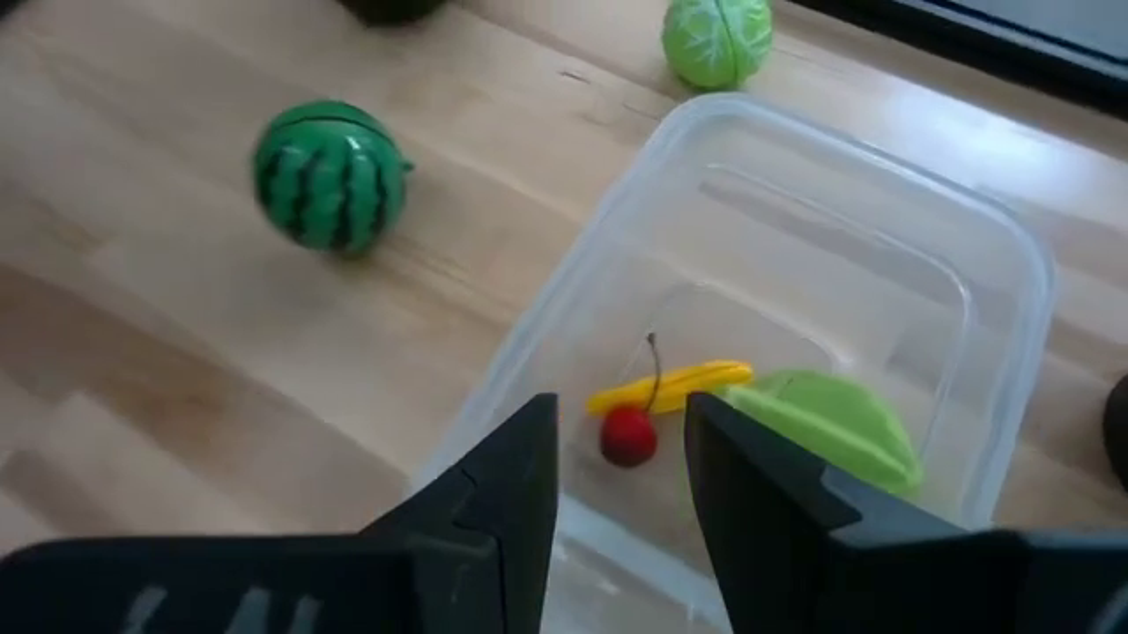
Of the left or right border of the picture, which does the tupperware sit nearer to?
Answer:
right
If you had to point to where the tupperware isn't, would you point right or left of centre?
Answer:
left
